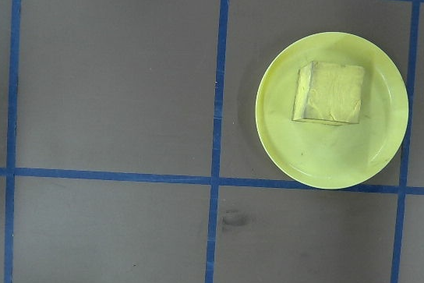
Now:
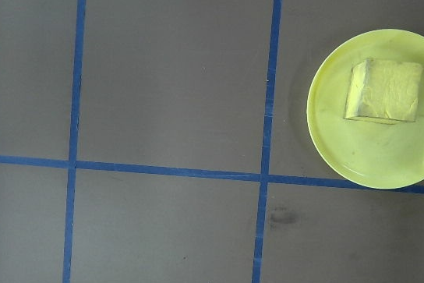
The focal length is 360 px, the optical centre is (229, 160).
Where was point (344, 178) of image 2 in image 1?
[293, 180]
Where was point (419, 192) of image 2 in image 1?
[365, 191]
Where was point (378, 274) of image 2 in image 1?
[328, 272]
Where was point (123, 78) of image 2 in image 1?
[64, 79]
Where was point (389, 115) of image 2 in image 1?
[333, 117]
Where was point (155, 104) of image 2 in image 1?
[99, 106]
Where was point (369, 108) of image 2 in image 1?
[315, 111]
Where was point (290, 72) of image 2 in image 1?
[238, 74]
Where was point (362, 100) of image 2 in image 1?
[308, 103]
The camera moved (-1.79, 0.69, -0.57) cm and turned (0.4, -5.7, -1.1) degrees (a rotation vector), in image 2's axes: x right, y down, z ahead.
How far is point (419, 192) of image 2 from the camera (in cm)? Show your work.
Match in image 1: (365, 191)
Lens distortion: small
With the camera's turn undone = (365, 191) rotated by (-0.4, 5.7, 1.1) degrees = (407, 198)
Shift in x = 407 − 419 = -12 px
Pixels from centre = 407 − 229 = 178 px
Depth = (focal length × move right − pixels from centre × move ahead) / shift = (360 × (-1.79) − 178 × (-0.57)) / (-12) = (-644.4 − (-101.46)) / (-12) = -542.94 / (-12) = 45.2 cm
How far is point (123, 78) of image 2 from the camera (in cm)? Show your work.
Match in image 1: (64, 79)
Lens distortion: small
With the camera's turn undone = (64, 79) rotated by (-0.4, 5.7, 1.1) degrees = (107, 82)
Shift in x = 107 − 123 = -16 px
Pixels from centre = 107 − 229 = -122 px
Depth = (focal length × move right − pixels from centre × move ahead) / shift = (360 × (-1.79) − (-122) × (-0.57)) / (-16) = (-644.4 − 69.54) / (-16) = -713.94 / (-16) = 44.6 cm
